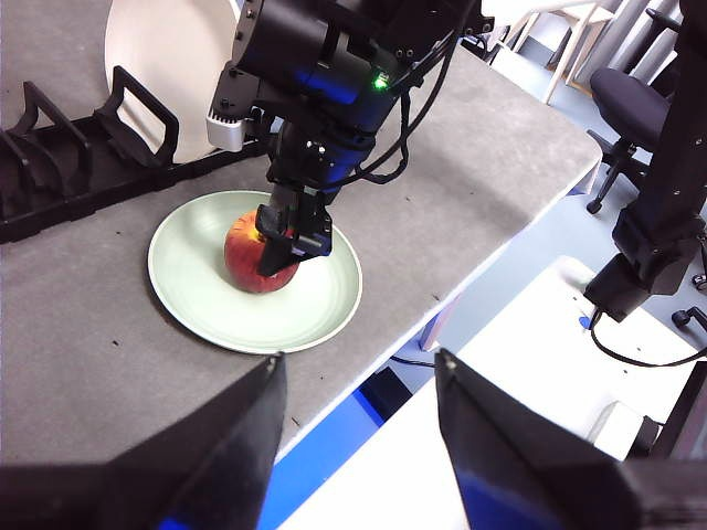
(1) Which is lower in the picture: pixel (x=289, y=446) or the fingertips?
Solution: pixel (x=289, y=446)
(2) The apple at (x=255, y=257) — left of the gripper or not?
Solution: yes
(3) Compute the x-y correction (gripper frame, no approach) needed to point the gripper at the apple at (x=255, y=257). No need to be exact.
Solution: left: 0.09 meters, then down: 0.07 meters
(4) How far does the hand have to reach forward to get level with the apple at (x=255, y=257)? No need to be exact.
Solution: 0.30 meters
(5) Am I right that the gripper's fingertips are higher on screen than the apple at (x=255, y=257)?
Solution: no
